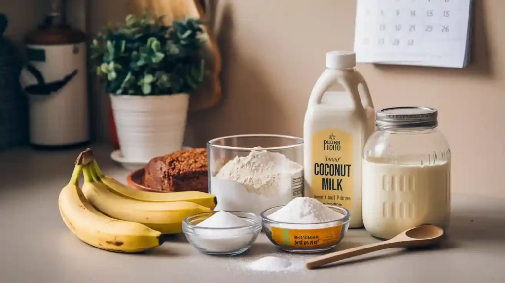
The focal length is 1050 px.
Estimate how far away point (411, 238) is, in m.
1.332
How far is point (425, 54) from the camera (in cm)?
155.9
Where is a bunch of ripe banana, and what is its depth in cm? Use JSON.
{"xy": [123, 211], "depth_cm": 141.2}
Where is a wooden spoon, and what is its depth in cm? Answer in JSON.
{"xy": [394, 242], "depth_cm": 131.9}
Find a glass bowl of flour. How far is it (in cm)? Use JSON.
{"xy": [255, 170], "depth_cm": 143.3}
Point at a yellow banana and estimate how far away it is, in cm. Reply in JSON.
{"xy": [138, 208], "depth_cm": 140.9}
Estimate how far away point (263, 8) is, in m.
1.753
